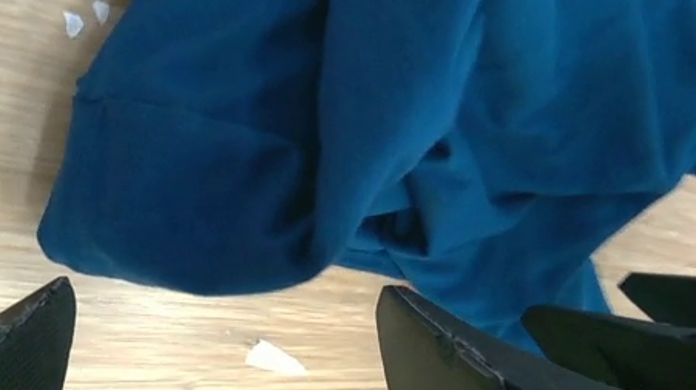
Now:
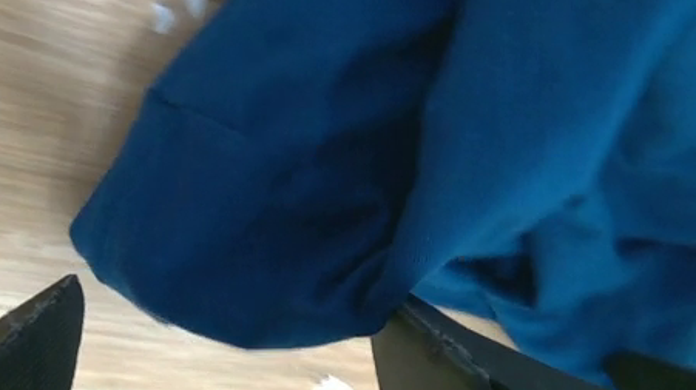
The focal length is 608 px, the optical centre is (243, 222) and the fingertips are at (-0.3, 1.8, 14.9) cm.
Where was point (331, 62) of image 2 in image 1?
[223, 51]
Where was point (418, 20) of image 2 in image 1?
[294, 11]
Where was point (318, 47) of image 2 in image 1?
[210, 39]
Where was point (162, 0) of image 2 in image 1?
[73, 9]
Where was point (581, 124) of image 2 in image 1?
[435, 82]
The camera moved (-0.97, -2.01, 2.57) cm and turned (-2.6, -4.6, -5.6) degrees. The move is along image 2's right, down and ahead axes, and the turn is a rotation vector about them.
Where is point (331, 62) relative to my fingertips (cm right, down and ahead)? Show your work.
Match in image 1: (223, 51)
Lens distortion: small
With the camera's turn undone = (223, 51) rotated by (2.6, 4.6, 5.6) degrees = (290, 22)
Shift in x = 290 - 331 = -41 px
Pixels from centre = 290 - 243 = 47 px
Depth = (focal length * move right - pixels from centre * move ahead) / shift = (608 * (-0.97) - 47 * 2.57) / (-41) = (-589.76 - 120.79) / (-41) = -710.55 / (-41) = 17.3 cm
Right of the camera = (x - centre x) * depth / focal length = (331 - 243) * 17.3 / 608 = 2.5 cm
Down from the camera = (y - centre y) * depth / focal length = (62 - 222) * 17.3 / 608 = -4.6 cm
Offset = (right, down, depth) - fingertips = (2.5, -4.6, 17.3) - (-0.3, 1.8, 14.9) = (2.8, -6.4, 2.4) cm
Between the fingers? no
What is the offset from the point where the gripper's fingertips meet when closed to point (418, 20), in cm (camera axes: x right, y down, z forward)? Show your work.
Match in image 1: (294, 11)
Lens distortion: small
With the camera's turn undone = (294, 11) rotated by (2.6, 4.6, 5.6) degrees = (367, -14)
Shift in x = 367 - 418 = -51 px
Pixels from centre = 367 - 243 = 124 px
Depth = (focal length * move right - pixels from centre * move ahead) / shift = (608 * (-0.97) - 124 * 2.57) / (-51) = (-589.76 - 318.68) / (-51) = -908.44 / (-51) = 17.8 cm
Right of the camera = (x - centre x) * depth / focal length = (418 - 243) * 17.8 / 608 = 5.1 cm
Down from the camera = (y - centre y) * depth / focal length = (20 - 222) * 17.8 / 608 = -5.9 cm
Offset = (right, down, depth) - fingertips = (5.1, -5.9, 17.8) - (-0.3, 1.8, 14.9) = (5.4, -7.7, 2.9) cm
Between the fingers? no
